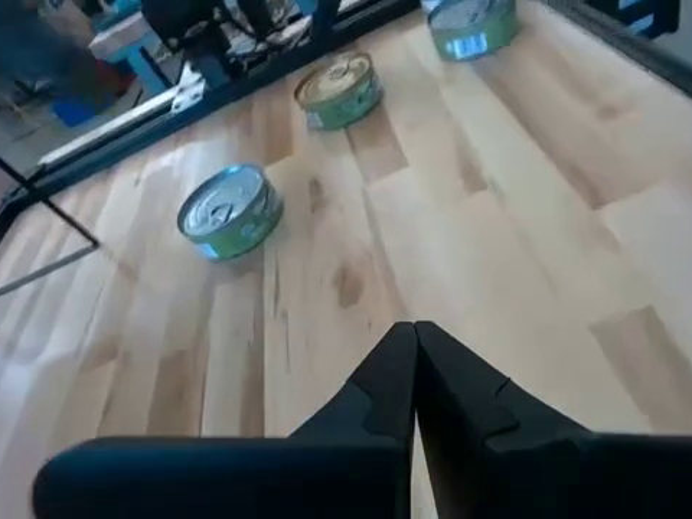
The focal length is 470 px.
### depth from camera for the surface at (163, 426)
About 11.9in.

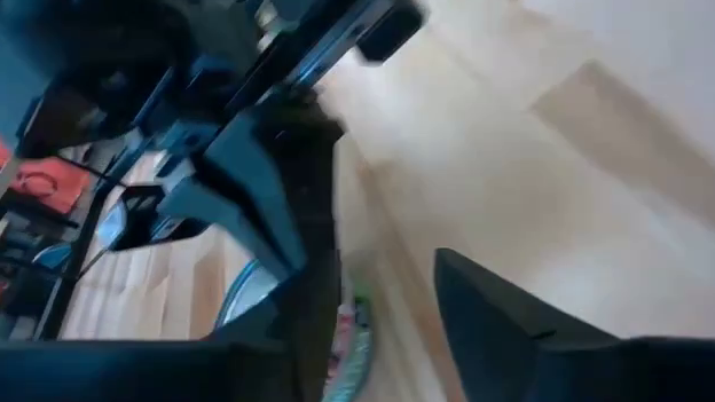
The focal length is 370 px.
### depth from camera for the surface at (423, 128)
About 8.3in.

